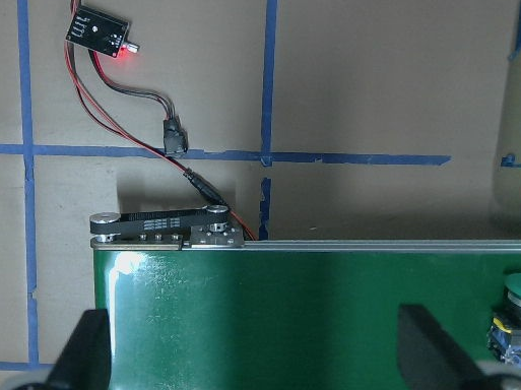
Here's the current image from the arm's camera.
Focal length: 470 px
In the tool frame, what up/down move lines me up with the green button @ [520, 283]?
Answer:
It's 93 mm down in the gripper's frame.
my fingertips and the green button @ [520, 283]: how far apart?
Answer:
Looks like 375 mm.
